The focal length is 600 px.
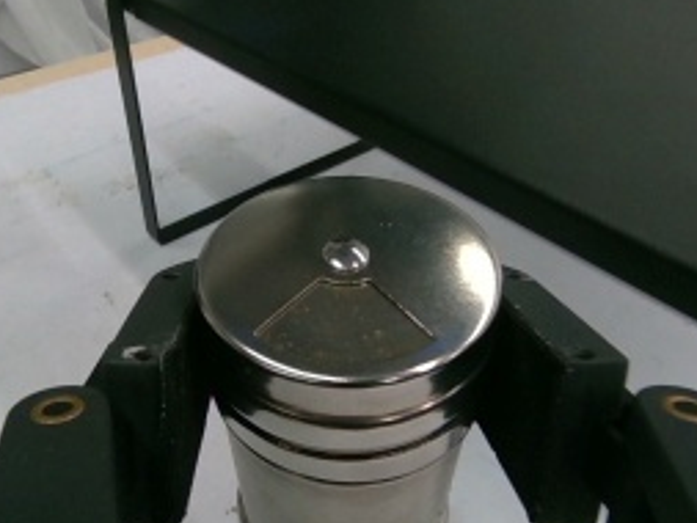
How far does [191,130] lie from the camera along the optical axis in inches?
18.23

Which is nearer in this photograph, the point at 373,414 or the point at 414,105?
the point at 373,414

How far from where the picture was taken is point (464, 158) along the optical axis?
0.170 metres

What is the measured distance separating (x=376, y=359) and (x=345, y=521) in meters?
0.029

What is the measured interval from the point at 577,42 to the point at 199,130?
0.304 metres

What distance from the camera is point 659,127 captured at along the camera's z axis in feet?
0.613

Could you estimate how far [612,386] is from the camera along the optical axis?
74 millimetres

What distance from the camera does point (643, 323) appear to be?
33.8 centimetres

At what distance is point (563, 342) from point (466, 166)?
102 millimetres

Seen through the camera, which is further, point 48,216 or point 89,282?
point 48,216

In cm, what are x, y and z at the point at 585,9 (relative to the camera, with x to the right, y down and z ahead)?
(10.0, -10.8, 26.9)

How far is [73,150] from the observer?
1.411 ft

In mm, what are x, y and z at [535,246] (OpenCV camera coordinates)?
(113, -9, 383)

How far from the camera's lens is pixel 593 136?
0.180 m

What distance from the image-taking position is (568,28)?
250 millimetres

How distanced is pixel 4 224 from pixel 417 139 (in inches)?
11.76

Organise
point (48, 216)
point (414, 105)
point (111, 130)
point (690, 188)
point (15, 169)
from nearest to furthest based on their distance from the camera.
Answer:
point (690, 188)
point (414, 105)
point (48, 216)
point (15, 169)
point (111, 130)

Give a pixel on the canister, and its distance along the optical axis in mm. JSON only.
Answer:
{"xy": [345, 356], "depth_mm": 65}
